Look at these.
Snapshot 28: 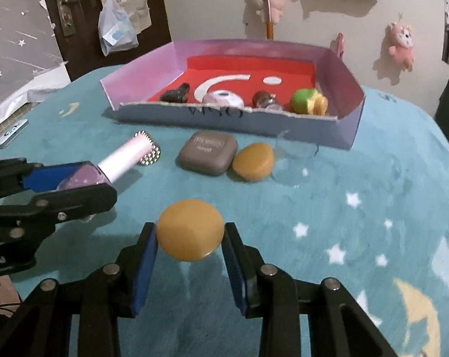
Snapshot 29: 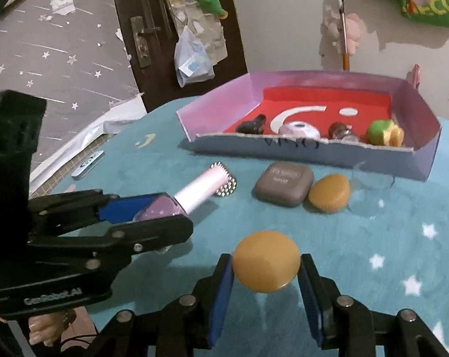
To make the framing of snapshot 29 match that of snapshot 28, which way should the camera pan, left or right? right
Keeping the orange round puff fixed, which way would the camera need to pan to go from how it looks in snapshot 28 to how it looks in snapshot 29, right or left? left
